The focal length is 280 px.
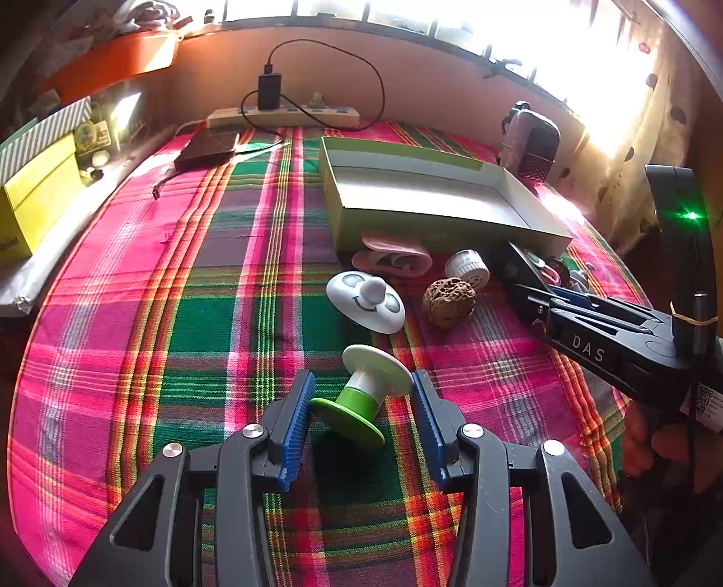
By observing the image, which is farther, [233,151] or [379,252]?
[233,151]

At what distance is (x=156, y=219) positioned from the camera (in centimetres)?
18.5

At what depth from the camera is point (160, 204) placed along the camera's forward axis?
0.650 feet

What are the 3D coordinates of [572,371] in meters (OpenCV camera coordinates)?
(0.155, 0.048, 0.158)

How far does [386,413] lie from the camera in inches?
4.93

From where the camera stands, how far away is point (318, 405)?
95 millimetres

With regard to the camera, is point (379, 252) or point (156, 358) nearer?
point (156, 358)

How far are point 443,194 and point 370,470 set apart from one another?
0.883ft

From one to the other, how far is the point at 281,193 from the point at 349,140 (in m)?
0.095

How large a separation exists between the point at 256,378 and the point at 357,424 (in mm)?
60

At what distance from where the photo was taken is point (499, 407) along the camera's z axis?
0.134 meters

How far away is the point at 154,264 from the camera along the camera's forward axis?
155mm

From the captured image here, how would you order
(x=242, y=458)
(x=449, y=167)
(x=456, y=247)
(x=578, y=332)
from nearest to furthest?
(x=242, y=458)
(x=578, y=332)
(x=456, y=247)
(x=449, y=167)

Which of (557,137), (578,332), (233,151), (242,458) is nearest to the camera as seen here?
(242,458)

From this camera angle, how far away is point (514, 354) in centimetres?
16.0

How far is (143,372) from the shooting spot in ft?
0.362

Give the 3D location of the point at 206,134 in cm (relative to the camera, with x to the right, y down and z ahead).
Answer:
(-22.4, -24.8, 29.9)

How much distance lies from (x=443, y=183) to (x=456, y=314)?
21.5 centimetres

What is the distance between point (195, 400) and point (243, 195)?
18.3 centimetres

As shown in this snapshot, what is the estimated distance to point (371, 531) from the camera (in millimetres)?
89

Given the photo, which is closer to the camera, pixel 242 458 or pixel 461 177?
pixel 242 458

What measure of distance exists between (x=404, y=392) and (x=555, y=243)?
228mm

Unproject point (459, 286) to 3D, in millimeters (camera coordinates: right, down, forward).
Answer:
(55, -12, 149)
